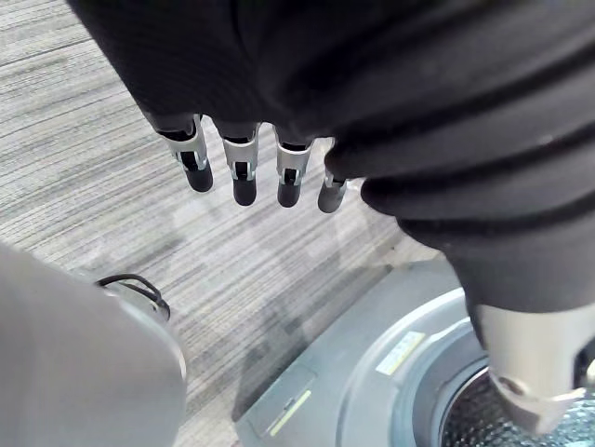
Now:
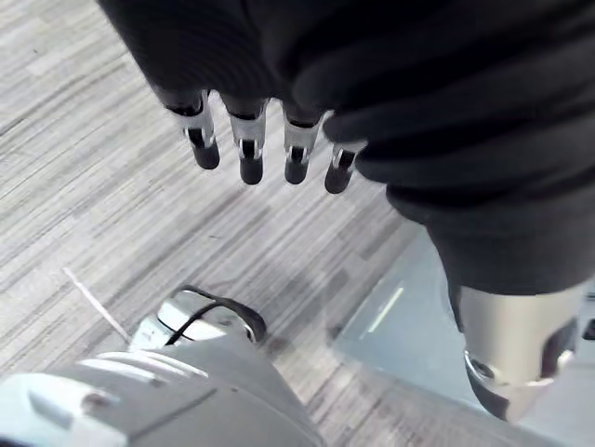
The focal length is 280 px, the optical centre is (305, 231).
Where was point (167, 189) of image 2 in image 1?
[88, 225]
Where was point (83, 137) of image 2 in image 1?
out of view
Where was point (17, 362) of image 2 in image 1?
out of view
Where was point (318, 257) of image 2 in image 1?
[244, 326]
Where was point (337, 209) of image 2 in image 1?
[275, 277]
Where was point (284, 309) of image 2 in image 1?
[195, 378]
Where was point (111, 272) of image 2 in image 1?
out of view
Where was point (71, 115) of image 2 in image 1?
out of view
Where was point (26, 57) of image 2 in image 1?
out of view
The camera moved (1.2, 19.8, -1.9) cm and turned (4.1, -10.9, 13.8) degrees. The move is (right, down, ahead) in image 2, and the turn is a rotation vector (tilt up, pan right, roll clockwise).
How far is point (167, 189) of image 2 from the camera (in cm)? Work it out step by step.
Same point in image 1: (88, 225)
Lens distortion: small
With the camera's turn undone = (88, 225) rotated by (-4.1, 10.9, -13.8) degrees = (168, 285)
Parallax in y = 285 - 189 = 96 px
Pixels from centre = 285 - 231 = 54 px
Depth = (focal length * move down - pixels from centre * move ahead) / parallax = (280 * 19.8 - 54 * (-1.9)) / 96 = (5544 - (-102.6)) / 96 = 5646.6 / 96 = 58.8 cm
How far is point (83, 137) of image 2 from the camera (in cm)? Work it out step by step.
Same point in image 1: out of view, so can't triangulate
Depth by eye: about 58.5 cm
